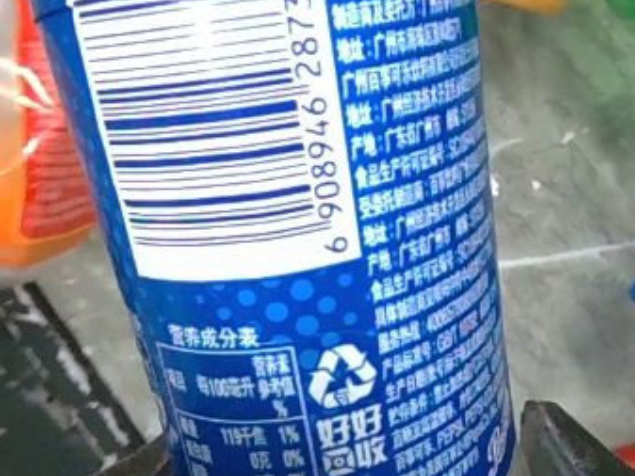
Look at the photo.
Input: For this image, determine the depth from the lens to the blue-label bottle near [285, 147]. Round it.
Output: Approximately 0.08m
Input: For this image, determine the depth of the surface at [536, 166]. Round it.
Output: Approximately 0.25m
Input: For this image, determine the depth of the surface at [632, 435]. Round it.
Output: Approximately 0.26m
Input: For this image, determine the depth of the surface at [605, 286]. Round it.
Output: Approximately 0.25m
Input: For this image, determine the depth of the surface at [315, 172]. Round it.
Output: Approximately 0.08m
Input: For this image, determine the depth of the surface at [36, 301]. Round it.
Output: Approximately 0.26m
